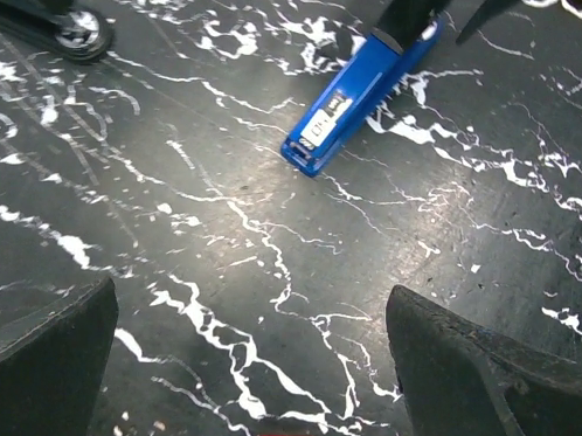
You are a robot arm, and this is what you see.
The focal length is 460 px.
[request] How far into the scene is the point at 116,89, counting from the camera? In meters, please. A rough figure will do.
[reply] 0.33
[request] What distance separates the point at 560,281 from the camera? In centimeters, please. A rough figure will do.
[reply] 33
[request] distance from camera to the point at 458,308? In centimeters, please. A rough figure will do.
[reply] 32
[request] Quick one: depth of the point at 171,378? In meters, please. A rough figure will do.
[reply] 0.30
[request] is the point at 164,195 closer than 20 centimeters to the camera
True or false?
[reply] false
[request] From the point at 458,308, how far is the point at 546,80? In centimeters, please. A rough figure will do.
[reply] 18
